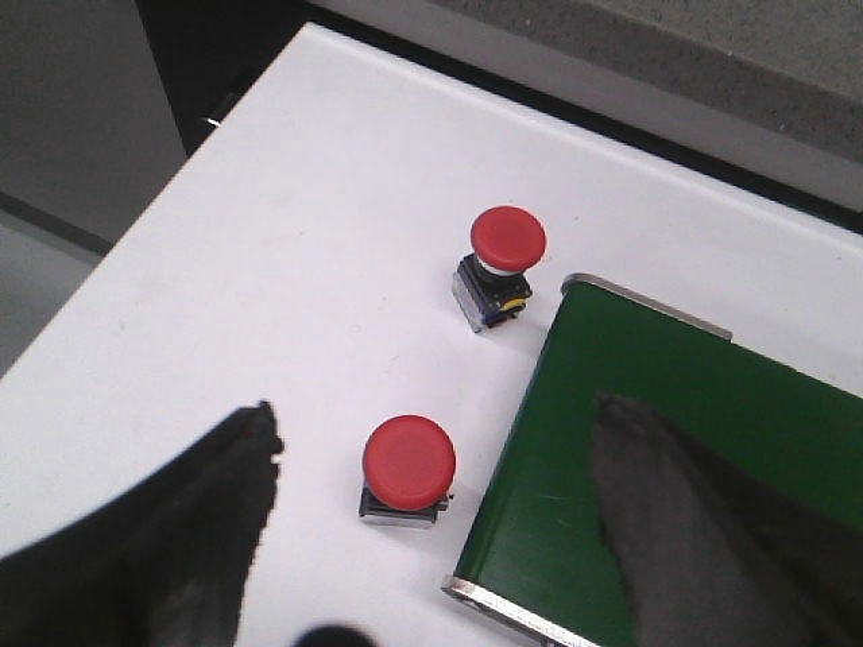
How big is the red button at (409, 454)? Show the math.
Actual size ≈ 3.7 cm
Endpoints: (409, 415), (409, 510)
Size in the image = 510 - 415 = 95 px
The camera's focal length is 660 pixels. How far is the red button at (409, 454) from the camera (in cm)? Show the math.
Distance = focal length · actual size / size in the image = 660 · 3.7 / 95 = 25.7 cm
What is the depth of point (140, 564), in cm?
7.2
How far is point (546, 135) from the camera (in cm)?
46.0
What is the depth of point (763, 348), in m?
0.394
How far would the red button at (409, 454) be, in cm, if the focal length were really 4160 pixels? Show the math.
Distance = focal length · actual size / size in the image = 4160 · 3.7 / 95 = 162.0 cm
